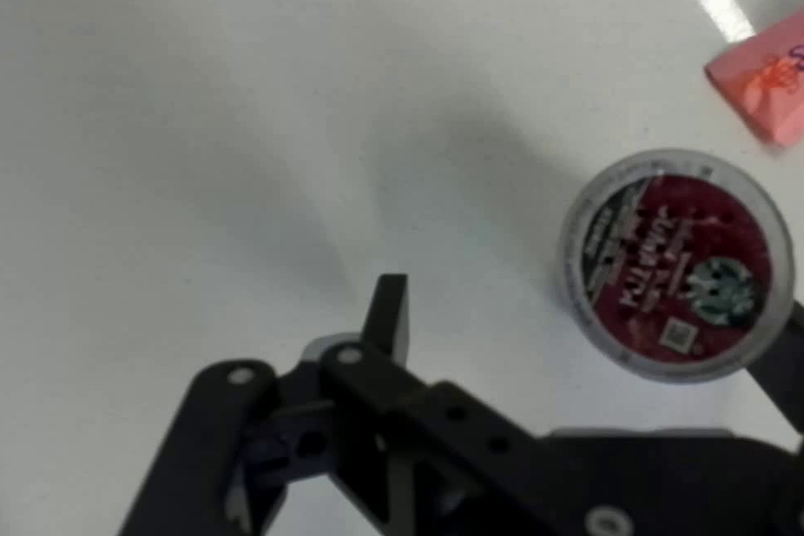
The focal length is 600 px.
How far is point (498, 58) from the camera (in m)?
0.184
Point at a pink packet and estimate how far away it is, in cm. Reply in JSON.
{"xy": [785, 76], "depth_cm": 17.3}
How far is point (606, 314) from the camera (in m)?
0.131
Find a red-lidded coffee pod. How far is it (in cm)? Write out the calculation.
Location: (676, 240)
Opposite edges: (676, 150), (676, 381)
Size in the image = 381 - 150 = 231 px
Real size ≈ 4.8 cm
Depth = focal length × real size / size in the image = 600 × 4.8 / 231 = 12.5 cm
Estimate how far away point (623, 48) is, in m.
0.183
